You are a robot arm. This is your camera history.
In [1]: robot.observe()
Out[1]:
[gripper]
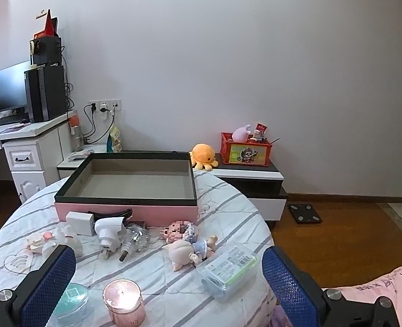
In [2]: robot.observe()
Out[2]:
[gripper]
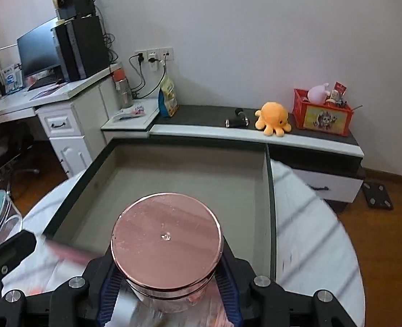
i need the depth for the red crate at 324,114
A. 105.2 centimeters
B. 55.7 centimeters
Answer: A.
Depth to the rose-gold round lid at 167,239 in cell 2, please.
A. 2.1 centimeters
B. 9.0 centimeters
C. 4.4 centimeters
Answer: B.
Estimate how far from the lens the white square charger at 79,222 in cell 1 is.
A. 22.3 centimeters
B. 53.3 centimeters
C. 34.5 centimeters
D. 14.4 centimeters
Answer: C.
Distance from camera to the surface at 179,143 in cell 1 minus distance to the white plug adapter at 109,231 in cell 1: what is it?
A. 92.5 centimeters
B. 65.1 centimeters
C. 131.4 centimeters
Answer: C.
